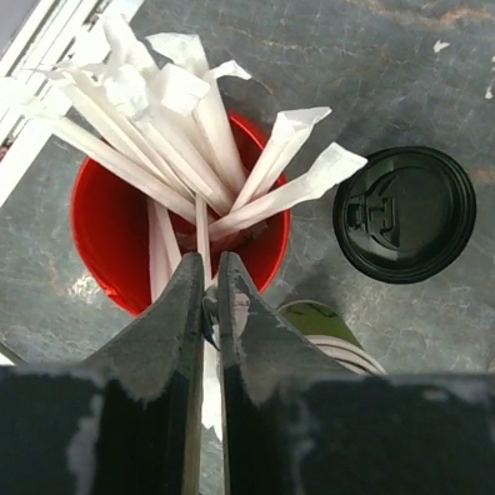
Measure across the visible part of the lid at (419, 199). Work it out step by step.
Real size ≈ 9.4 cm
Opposite edges: (354, 265), (456, 163)
Size in pixels = √((456 − 354)² + (265 − 163)²) = 144 px
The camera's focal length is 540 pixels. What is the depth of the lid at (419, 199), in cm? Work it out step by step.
Depth = focal length × real size / size in pixels = 540 × 9.4 / 144 = 35.2 cm
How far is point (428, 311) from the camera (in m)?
0.40
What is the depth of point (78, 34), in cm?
40.8
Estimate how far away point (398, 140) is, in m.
0.38
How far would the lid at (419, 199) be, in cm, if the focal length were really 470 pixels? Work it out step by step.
Depth = focal length × real size / size in pixels = 470 × 9.4 / 144 = 30.7 cm
